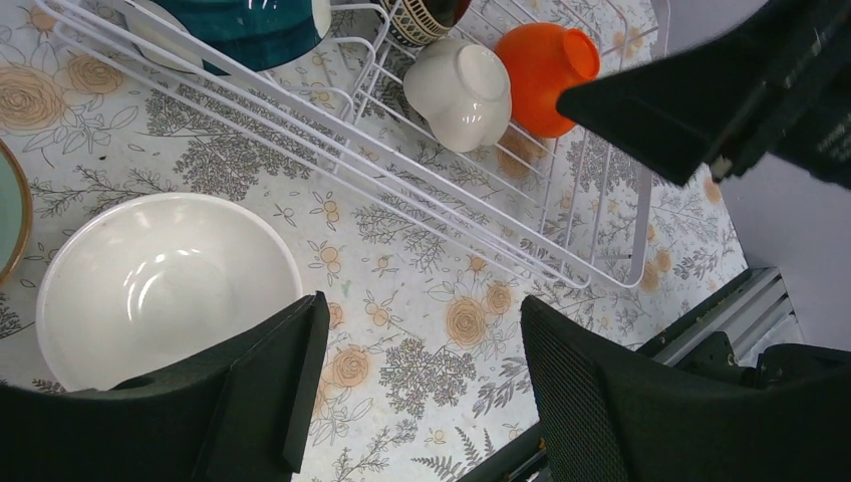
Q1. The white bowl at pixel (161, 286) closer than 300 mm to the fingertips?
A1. yes

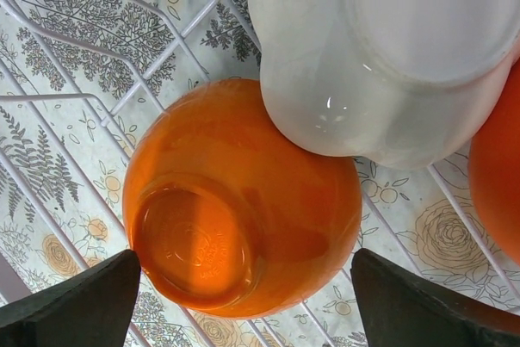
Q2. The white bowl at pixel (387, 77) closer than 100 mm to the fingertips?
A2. yes

